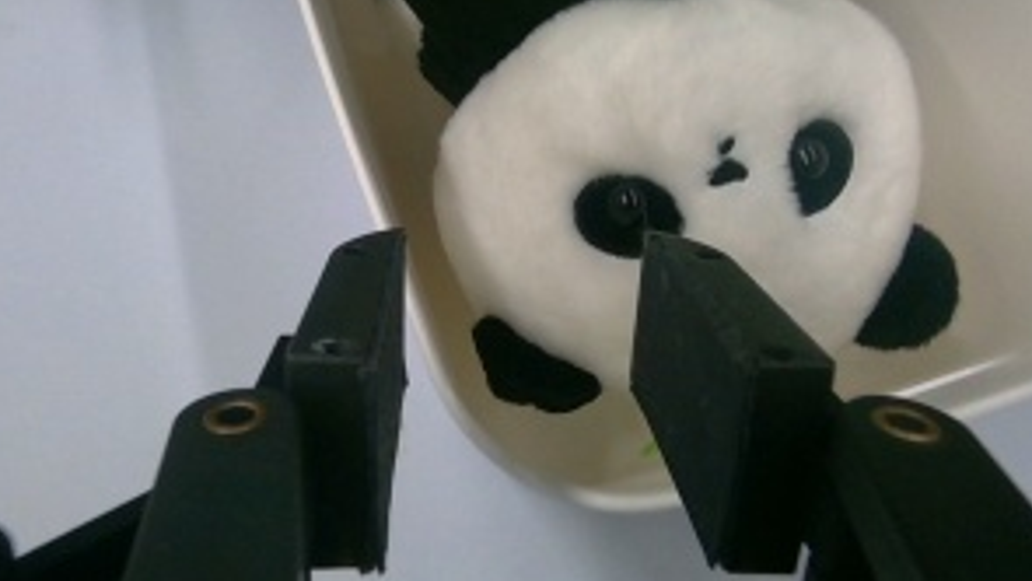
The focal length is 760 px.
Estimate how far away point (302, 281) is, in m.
0.296
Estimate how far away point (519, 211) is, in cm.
19.9
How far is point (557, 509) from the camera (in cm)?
26.3
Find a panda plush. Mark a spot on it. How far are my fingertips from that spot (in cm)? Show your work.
Where the fingertips would meet: at (508, 278), depth ≈ 11.2 cm
Panda plush: at (680, 96), depth ≈ 18.1 cm
Ahead = object depth − fingertip depth = 18.1 − 11.2 = 6.9 cm
Right of the fingertips ≈ 4.7 cm
Down from the fingertips ≈ -3.9 cm
Distance = √(ahead² + right² + down²) = √(6.9² + 4.7² + (-3.9)²) = 9.2 cm
